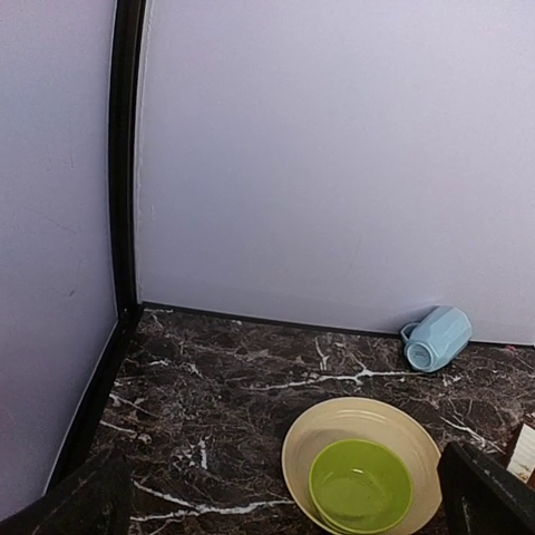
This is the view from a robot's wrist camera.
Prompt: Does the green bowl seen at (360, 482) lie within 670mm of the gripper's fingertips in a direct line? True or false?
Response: true

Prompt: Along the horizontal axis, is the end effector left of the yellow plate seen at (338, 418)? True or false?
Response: true

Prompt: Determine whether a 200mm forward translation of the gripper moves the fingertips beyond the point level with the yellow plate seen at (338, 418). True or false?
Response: false

